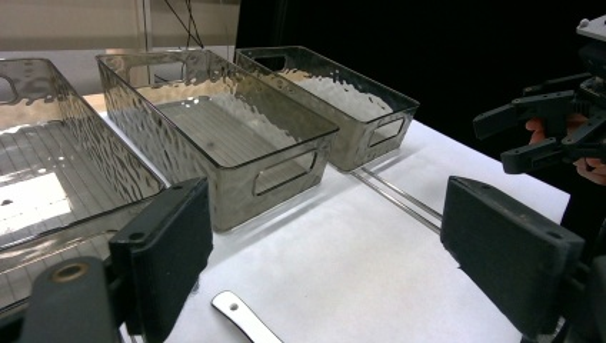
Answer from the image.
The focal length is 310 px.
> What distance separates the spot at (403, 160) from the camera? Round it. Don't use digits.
Eighteen inches
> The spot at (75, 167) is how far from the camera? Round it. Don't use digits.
Twelve inches
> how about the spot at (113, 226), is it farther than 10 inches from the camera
No
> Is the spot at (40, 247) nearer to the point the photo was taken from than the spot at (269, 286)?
Yes
